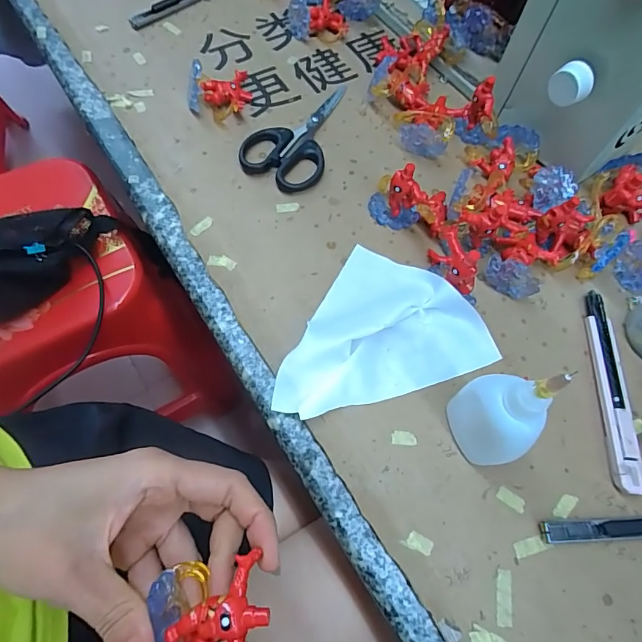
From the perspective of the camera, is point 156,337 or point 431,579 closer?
point 431,579

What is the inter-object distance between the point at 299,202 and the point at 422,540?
0.788 ft

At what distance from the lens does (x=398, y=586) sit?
0.24 meters

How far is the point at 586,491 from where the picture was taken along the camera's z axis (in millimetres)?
254

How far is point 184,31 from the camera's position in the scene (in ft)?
1.36

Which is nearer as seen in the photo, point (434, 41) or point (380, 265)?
point (380, 265)

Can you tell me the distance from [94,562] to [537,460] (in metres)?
0.24

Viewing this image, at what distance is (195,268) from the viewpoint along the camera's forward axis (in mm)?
309

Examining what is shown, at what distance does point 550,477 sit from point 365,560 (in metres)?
0.12

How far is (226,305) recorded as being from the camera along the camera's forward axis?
29.8 cm

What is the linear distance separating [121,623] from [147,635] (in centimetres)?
1.1

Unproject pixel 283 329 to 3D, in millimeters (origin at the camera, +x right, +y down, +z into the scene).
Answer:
(-24, 5, 282)

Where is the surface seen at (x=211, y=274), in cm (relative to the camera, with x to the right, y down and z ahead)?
(-7.7, -3.2, 30.5)

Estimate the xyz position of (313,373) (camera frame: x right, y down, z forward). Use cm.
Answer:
(-0.5, 3.2, 26.3)

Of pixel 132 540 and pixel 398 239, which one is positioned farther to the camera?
pixel 398 239

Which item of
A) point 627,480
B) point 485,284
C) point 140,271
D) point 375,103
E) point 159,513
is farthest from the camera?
point 140,271

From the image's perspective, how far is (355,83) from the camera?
39.1cm

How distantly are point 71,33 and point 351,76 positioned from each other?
26.5 centimetres

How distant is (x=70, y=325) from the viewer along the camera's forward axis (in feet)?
1.79

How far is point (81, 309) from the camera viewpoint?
555 millimetres

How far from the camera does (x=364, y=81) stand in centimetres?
39.1

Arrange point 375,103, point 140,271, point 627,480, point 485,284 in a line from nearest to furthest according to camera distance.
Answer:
point 627,480 < point 485,284 < point 375,103 < point 140,271

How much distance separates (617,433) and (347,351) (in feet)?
0.56
